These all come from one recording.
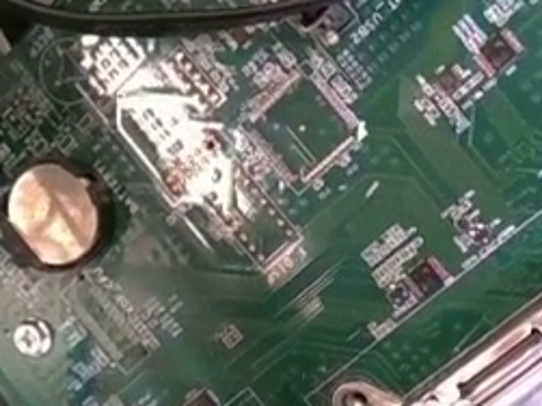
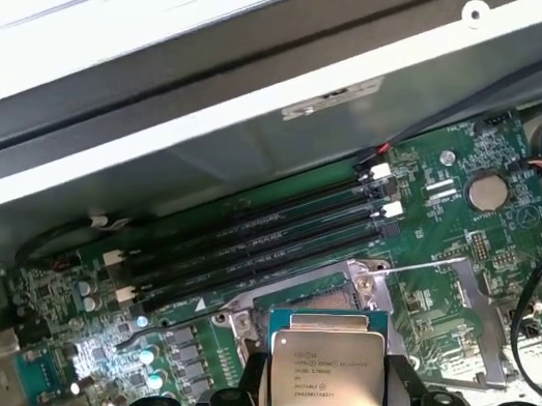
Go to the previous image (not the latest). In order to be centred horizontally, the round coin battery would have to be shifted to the right.
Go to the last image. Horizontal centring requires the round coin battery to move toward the left.
